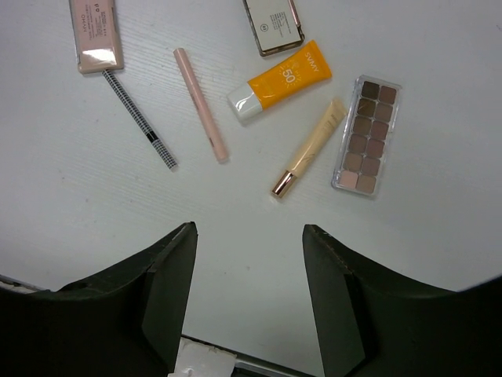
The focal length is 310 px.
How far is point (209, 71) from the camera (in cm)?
34.1
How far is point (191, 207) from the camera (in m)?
0.34
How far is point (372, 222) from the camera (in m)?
0.35
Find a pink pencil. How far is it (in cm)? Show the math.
Position in the image: (200, 102)
Opposite edges: (178, 48), (225, 161)
Size in the image = sqrt((225 - 178)^2 + (161 - 48)^2) = 122 px
True size: about 13.1 cm
Depth = focal length * true size / size in the image = 310 * 13.1 / 122 = 33.3 cm
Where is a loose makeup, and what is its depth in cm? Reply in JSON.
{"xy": [366, 133], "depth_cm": 34.3}
